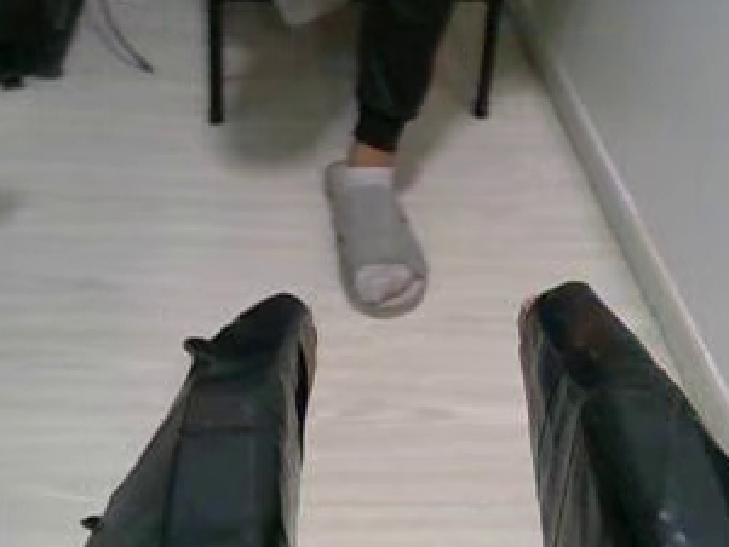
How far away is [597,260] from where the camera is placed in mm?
1257

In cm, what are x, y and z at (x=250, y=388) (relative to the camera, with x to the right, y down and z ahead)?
(-0.9, 0.9, 8.0)

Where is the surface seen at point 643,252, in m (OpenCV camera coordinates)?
(0.328, -0.026, 1.191)

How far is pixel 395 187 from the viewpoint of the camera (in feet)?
4.327

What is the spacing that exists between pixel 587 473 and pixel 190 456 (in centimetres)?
3.0

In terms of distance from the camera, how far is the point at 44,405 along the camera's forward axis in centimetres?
99.9

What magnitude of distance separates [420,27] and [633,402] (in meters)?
1.085

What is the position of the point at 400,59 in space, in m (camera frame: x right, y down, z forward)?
(0.041, -0.250, 1.140)

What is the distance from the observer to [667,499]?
0.070 m

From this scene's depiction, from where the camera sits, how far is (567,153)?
1.410 m

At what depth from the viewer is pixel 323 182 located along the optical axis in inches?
51.33

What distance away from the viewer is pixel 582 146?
4.468 ft

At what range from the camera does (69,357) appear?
1.050 m

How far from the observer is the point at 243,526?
7.0cm
